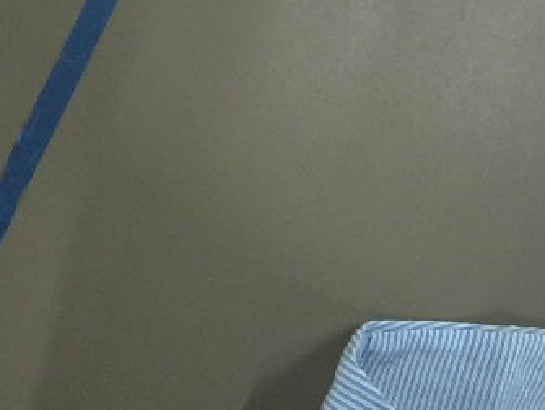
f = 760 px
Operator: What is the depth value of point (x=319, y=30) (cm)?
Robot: 29.0 cm
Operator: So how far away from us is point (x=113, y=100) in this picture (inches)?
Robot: 10.4 in
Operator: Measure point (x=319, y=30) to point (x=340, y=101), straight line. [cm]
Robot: 2.9 cm
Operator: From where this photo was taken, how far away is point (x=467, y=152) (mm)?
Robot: 304 mm
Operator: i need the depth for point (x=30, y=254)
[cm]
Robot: 25.4 cm
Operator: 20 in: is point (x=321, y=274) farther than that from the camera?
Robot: No
